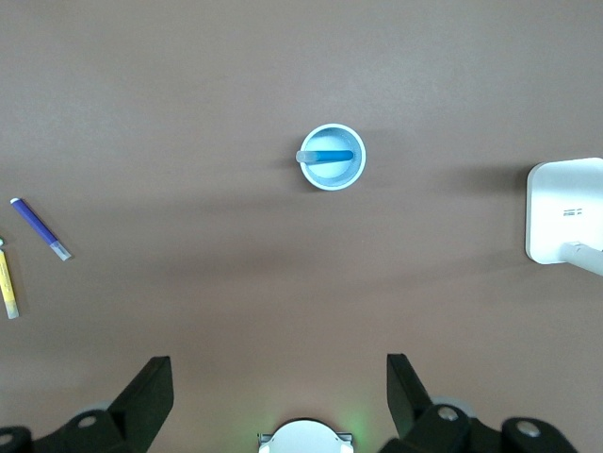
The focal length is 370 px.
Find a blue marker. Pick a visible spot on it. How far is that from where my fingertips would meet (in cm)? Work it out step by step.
Where the fingertips would meet: pixel (279, 361), depth ≈ 16.4 cm
Blue marker: pixel (36, 224), depth ≈ 62.7 cm
Forward = object depth − fingertip depth = 62.7 − 16.4 = 46.3 cm
Right of the fingertips ≈ -45.4 cm
Down from the fingertips ≈ -6.7 cm
Straight-line distance = √(forward² + right² + down²) = √(46.3² + (-45.4)² + (-6.7)²) = 65.2 cm
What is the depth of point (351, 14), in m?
0.541
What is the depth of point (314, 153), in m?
0.529
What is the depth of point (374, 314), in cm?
65.5
